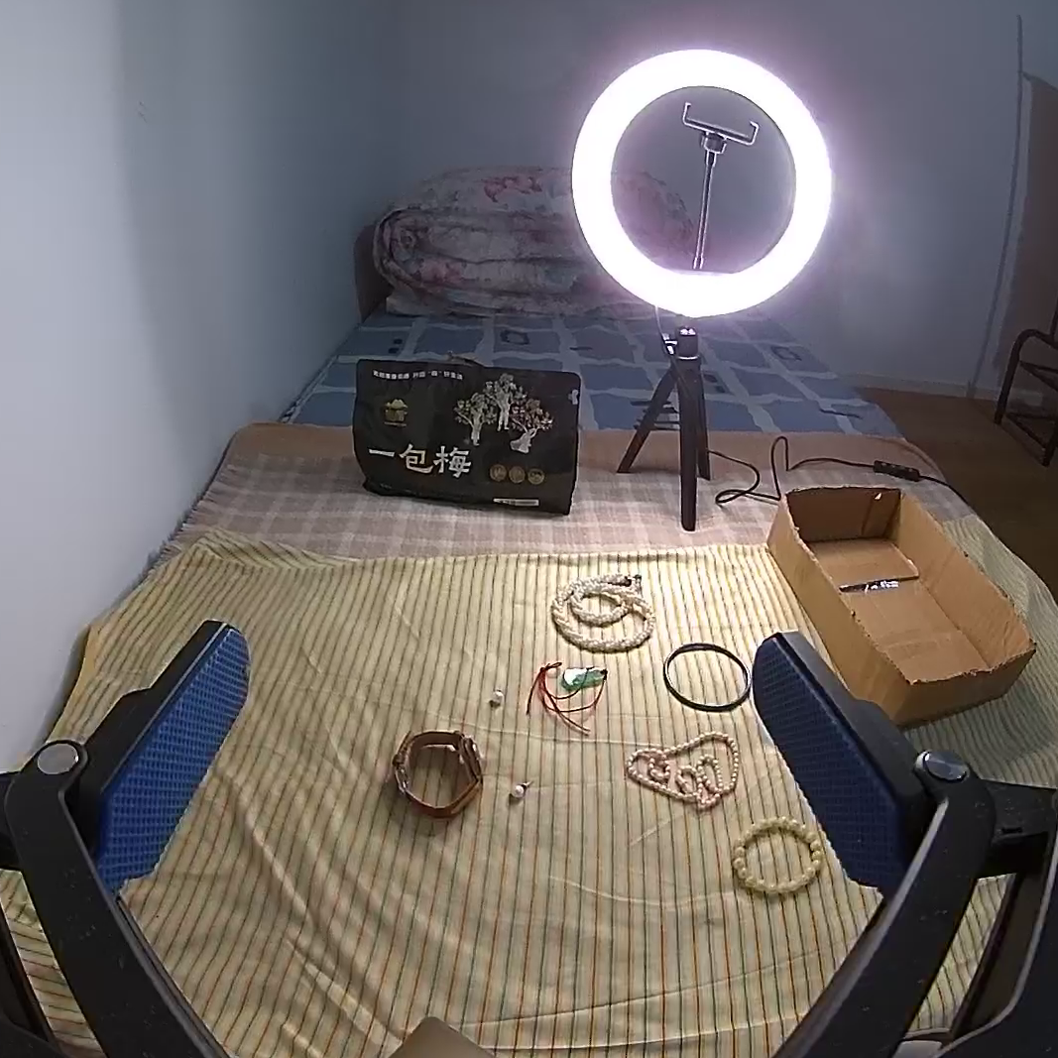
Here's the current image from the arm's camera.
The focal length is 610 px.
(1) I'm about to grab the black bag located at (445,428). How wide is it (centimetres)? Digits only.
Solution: 14.6
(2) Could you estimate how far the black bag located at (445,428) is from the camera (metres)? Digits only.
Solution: 0.632
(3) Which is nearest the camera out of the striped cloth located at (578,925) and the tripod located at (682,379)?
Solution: striped cloth
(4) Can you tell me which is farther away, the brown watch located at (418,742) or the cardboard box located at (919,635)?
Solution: cardboard box
